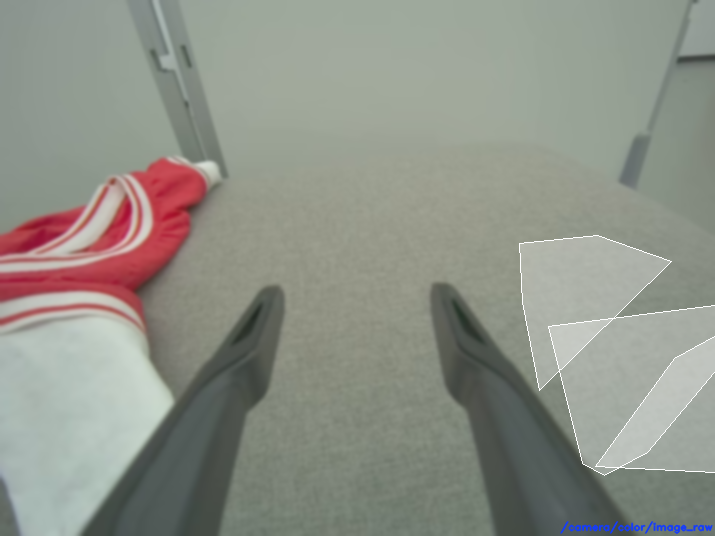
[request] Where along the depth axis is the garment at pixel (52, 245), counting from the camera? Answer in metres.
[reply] I'd estimate 0.270 m.
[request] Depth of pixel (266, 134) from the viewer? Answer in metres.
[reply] About 0.729 m from the camera.
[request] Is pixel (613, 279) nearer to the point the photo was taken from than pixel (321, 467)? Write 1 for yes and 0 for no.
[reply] 0
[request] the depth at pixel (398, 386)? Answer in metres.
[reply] 0.206 m, roughly.
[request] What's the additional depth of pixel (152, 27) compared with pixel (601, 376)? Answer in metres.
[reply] My estimate is 0.387 m.
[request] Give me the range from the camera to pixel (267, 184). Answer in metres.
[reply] Its depth is about 0.428 m.
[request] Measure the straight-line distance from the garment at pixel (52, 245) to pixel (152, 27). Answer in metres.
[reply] It's about 0.521 m.
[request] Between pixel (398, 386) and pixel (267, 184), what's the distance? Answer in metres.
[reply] roughly 0.306 m
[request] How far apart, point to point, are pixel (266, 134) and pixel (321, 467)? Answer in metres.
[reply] The distance is about 0.682 m.
